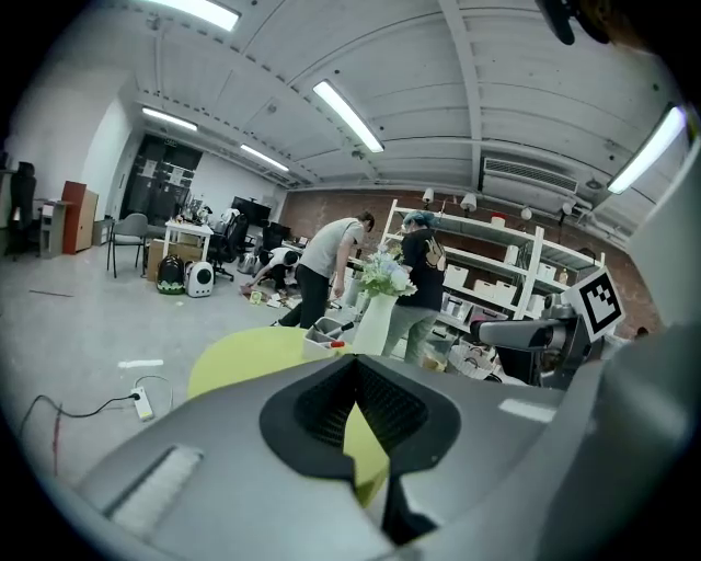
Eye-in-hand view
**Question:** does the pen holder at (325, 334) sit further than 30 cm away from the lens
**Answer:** Yes

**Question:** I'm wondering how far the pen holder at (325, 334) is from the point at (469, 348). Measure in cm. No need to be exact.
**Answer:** About 175 cm.

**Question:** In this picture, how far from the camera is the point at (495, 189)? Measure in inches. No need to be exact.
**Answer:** Maybe 69 in.

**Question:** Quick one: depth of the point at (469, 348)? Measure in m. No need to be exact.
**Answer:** Estimated at 1.48 m.

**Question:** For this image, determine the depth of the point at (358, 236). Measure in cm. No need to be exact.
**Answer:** Depth: 120 cm.

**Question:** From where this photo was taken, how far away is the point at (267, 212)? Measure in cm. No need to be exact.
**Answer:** It's roughly 454 cm from the lens.

